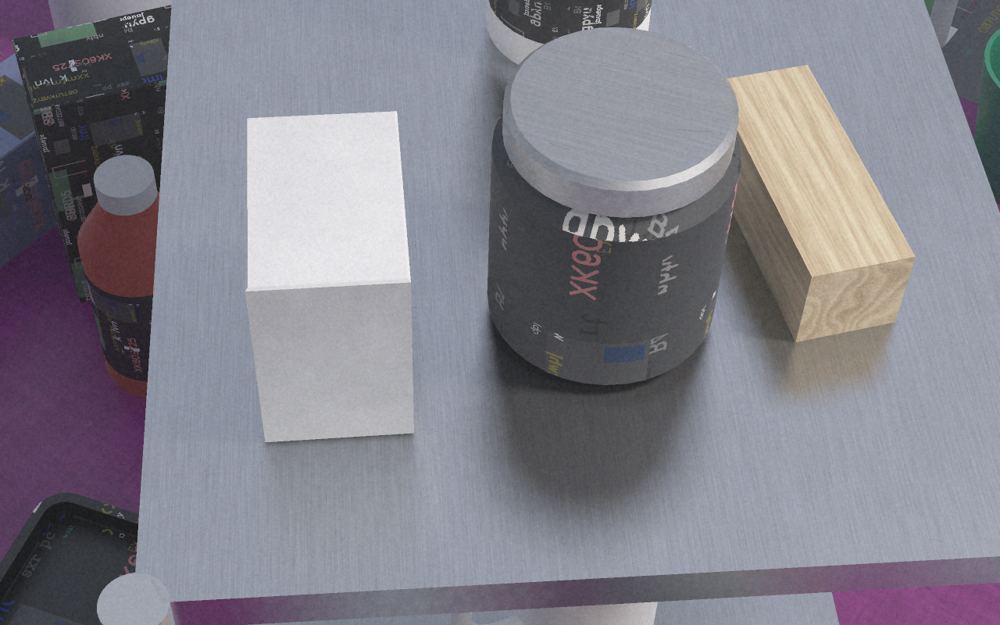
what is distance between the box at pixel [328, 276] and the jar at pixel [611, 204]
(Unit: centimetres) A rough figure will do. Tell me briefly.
Around 8 cm, point to point.
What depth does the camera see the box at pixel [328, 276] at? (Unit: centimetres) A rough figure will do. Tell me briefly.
50 cm.
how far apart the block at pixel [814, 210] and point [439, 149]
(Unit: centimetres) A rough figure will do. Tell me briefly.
About 14 cm, straight-line.
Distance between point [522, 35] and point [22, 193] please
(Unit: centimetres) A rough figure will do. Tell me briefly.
Close to 46 cm.
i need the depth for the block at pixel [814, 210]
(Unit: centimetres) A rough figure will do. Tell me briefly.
Approximately 57 cm.
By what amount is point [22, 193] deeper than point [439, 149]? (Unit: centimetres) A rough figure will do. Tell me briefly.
Around 37 cm deeper.
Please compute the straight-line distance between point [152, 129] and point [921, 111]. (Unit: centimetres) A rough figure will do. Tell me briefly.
Best guess: 44 cm.
